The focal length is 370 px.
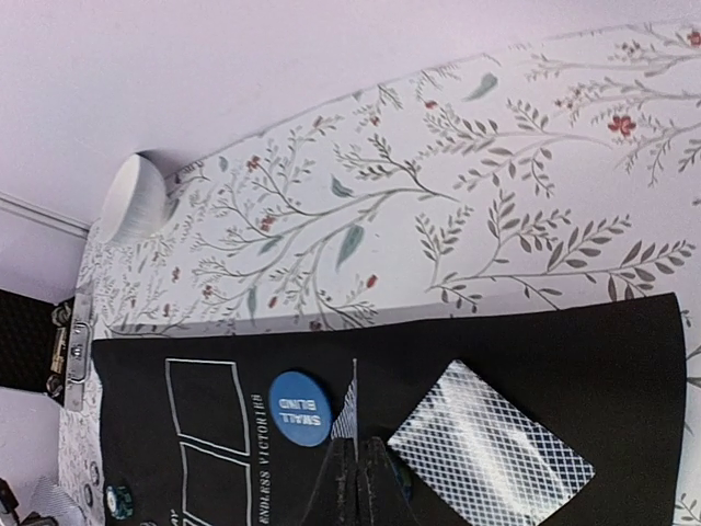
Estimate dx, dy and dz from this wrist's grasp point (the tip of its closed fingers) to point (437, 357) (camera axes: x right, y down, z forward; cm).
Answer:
(3.8, -0.7, 7.4)

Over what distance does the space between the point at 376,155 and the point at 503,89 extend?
0.313 feet

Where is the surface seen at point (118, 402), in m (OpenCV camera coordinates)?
(-0.282, 0.170, 0.368)

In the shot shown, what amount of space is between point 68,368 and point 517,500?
0.651 meters

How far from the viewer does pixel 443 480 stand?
0.149 meters

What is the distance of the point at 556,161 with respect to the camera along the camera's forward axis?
17.1 centimetres

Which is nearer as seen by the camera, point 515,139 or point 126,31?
point 515,139

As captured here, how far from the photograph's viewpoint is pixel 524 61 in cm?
19.6

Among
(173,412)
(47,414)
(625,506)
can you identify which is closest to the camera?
(625,506)

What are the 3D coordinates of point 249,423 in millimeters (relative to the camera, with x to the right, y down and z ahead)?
(-72, 113, 238)

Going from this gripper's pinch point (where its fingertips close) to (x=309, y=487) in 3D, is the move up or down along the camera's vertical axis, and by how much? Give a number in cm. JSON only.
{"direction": "down", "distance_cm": 8.7}

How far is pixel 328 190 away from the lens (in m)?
0.263

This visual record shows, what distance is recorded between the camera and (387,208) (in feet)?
0.750

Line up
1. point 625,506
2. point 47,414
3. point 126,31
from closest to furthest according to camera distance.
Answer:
1. point 625,506
2. point 126,31
3. point 47,414

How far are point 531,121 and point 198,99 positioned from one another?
27.5cm

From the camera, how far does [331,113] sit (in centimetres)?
28.7

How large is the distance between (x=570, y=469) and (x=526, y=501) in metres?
0.025

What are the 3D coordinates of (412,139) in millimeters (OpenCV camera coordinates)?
(39, -79, 231)

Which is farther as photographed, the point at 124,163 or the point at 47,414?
the point at 47,414

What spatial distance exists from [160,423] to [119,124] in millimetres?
316

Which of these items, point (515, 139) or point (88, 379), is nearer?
point (515, 139)

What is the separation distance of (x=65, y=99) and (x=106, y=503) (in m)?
0.514

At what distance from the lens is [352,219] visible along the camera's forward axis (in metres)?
0.243

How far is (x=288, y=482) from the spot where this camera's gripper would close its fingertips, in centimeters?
15.3

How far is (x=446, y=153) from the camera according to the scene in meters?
0.214

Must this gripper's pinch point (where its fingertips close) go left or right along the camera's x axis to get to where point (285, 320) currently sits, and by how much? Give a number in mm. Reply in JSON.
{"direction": "left", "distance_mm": 48}

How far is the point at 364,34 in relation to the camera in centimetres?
21.9
